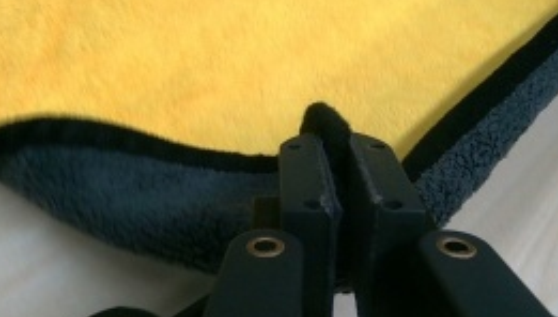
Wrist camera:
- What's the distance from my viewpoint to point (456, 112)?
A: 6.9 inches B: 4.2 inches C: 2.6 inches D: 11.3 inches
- A
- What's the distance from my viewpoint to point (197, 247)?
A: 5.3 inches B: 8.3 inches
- A
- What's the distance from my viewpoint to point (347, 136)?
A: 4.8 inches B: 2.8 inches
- A
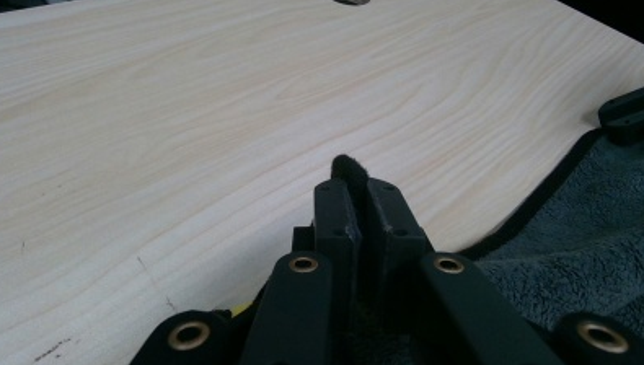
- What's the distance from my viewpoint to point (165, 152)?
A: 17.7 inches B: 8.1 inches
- B
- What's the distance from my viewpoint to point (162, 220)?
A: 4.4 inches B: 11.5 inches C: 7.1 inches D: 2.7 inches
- C
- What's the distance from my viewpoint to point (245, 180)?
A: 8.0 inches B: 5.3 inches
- A
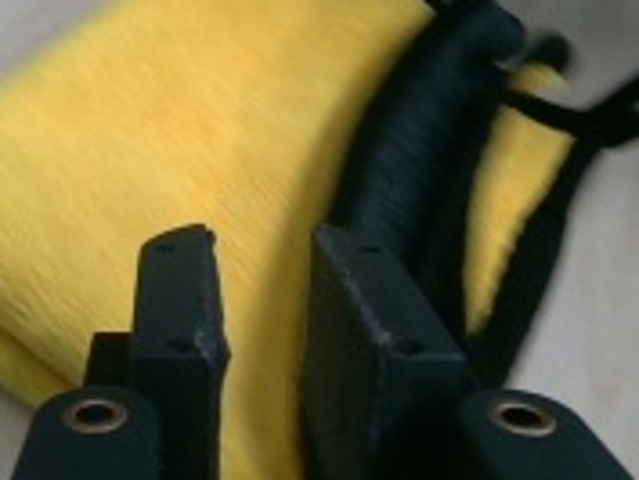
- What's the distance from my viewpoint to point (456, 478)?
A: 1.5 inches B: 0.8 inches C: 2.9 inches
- C
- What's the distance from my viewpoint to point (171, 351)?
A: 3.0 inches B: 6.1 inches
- A
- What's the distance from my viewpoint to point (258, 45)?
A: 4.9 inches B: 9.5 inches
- B
